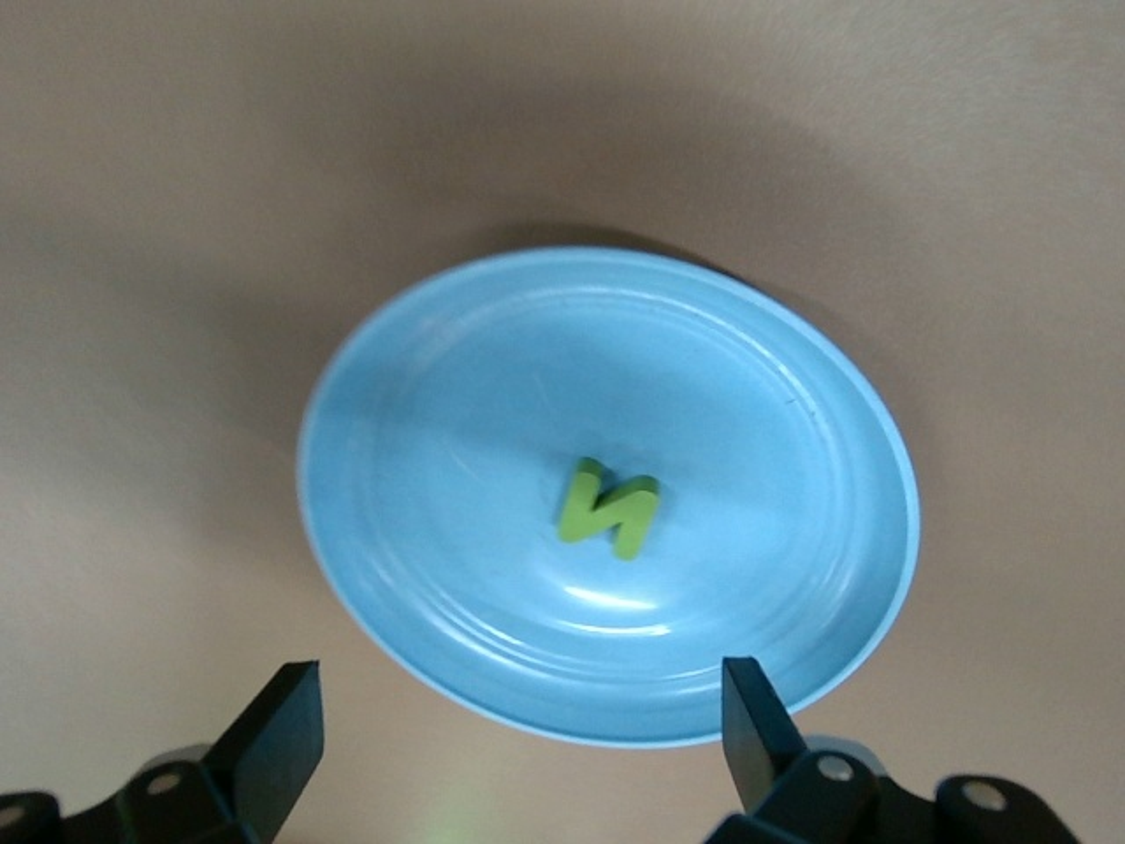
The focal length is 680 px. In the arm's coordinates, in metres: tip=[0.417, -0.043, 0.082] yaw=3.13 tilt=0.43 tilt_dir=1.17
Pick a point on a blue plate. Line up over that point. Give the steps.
Blue plate: at (521, 364)
Going straight down, the gripper lands at: (569, 496)
Gap right in the picture ≈ -0.016 m
Gap up in the picture ≈ 0.045 m
Picture right, in the arm's axes = (cos(yaw), sin(yaw)) = (cos(3.13), sin(3.13)) = (-1.000, 0.012)
Picture up, in the arm's axes = (-sin(yaw), cos(yaw)) = (-0.012, -1.000)
Move = gap right · picture right + gap up · picture up = -0.016 · (-1.000, 0.012) + 0.045 · (-0.012, -1.000) = (0.015, -0.045) m
Goal = tip + move = (0.417, -0.043) + (0.015, -0.045) = (0.432, -0.088) m
Distance to move = √(0.015² + (-0.045)²) = 0.047 m
Lined up to begin with (within 0.02 m)? 0.047 ≥ 0.02, so no
